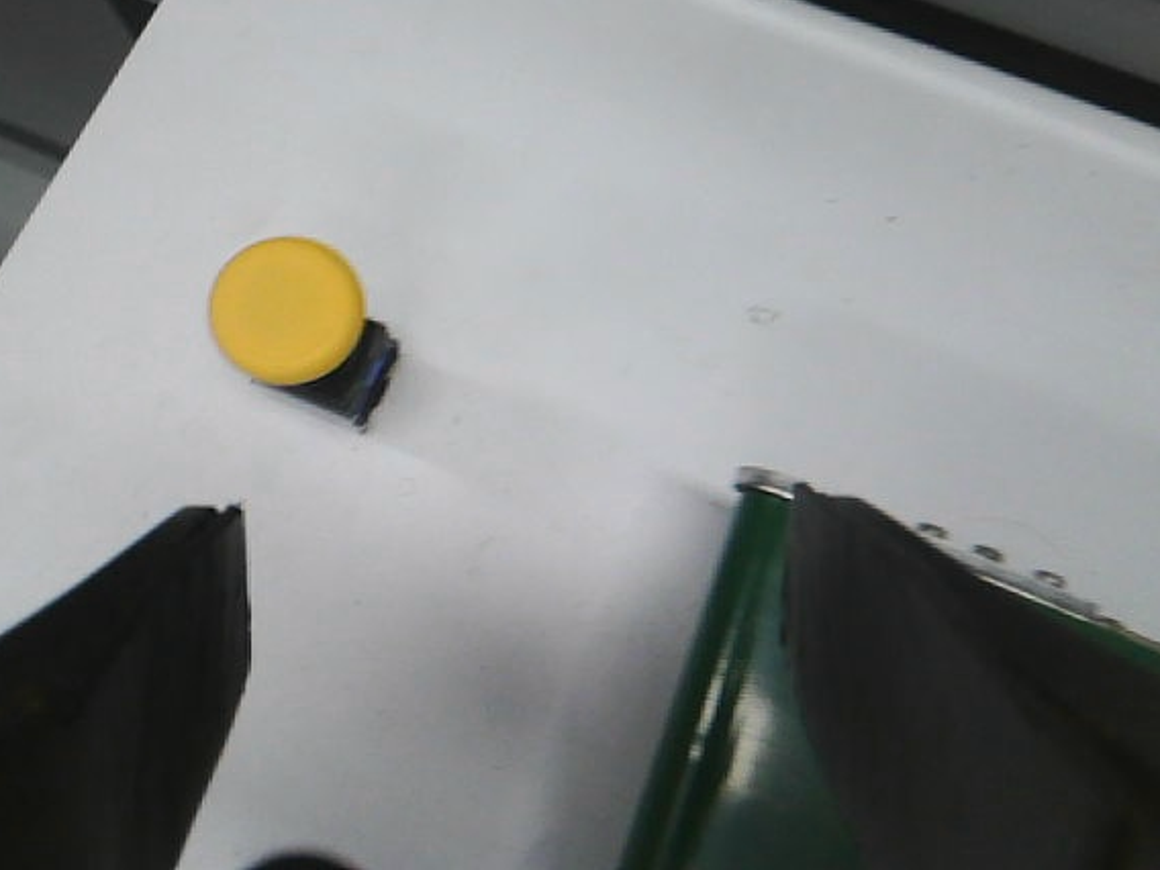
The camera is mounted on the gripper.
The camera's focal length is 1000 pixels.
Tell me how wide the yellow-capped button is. Approx. 3.8cm
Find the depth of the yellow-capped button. Approx. 25.0cm
